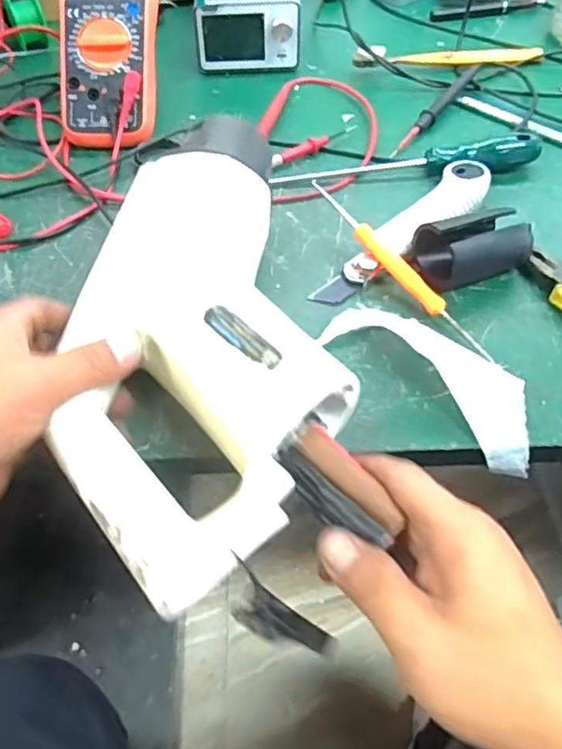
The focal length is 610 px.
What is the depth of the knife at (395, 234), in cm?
42.1
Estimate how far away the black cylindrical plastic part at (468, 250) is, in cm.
39.5
